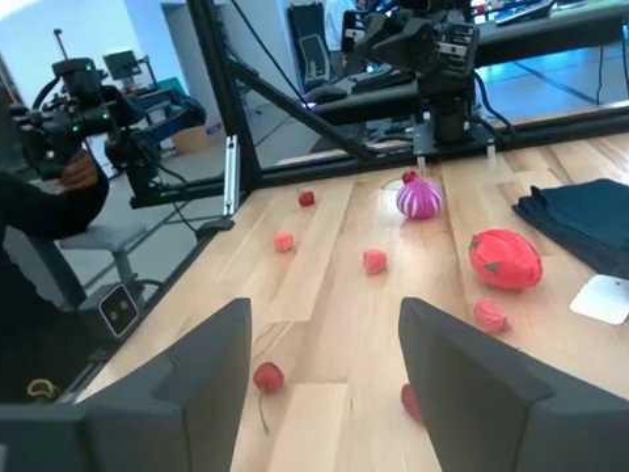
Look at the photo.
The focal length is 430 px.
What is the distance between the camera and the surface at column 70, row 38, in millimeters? About 4433 mm
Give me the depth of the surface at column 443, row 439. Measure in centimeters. About 8.5 cm
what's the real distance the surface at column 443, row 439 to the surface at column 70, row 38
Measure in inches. About 218.3 in
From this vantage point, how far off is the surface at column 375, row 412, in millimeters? About 289 mm
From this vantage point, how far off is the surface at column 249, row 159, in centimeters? About 78.3 cm
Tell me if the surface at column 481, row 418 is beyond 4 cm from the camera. Yes
